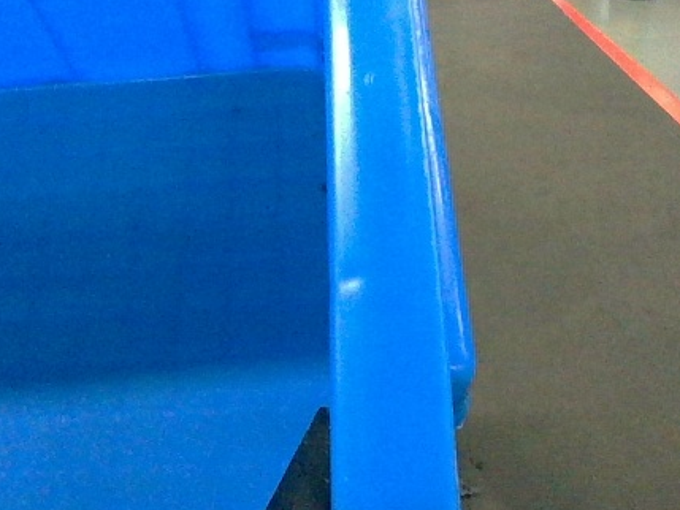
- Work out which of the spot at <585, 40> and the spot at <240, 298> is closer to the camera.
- the spot at <240, 298>
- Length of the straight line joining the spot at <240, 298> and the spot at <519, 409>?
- 0.242 m
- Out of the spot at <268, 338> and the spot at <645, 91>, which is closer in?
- the spot at <268, 338>
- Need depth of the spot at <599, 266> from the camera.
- 0.550 m
